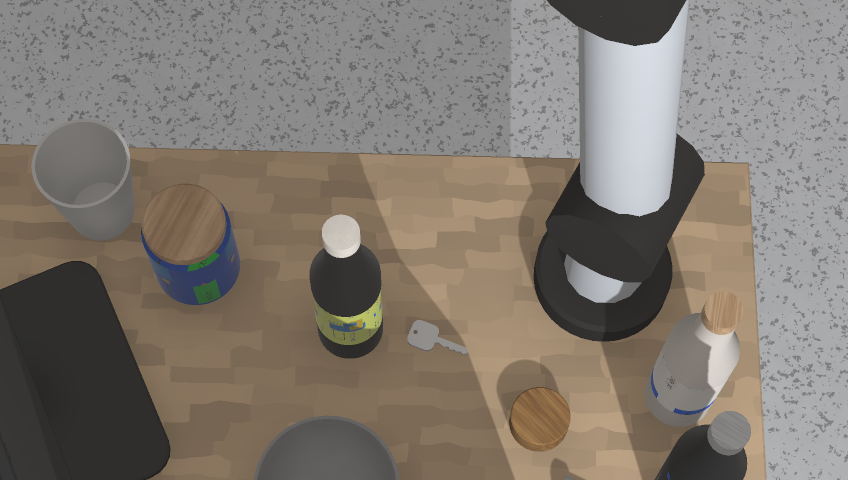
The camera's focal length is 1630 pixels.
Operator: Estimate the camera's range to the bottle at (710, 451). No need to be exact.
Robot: approx. 124 cm
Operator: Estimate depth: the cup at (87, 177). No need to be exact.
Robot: approx. 153 cm
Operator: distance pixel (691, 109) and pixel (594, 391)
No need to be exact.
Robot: approx. 118 cm
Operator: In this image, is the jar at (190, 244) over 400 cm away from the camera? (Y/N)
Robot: N
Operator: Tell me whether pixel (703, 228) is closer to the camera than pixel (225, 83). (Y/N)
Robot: Y
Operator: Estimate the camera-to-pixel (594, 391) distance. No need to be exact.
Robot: approx. 147 cm
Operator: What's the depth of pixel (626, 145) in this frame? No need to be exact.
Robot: approx. 118 cm
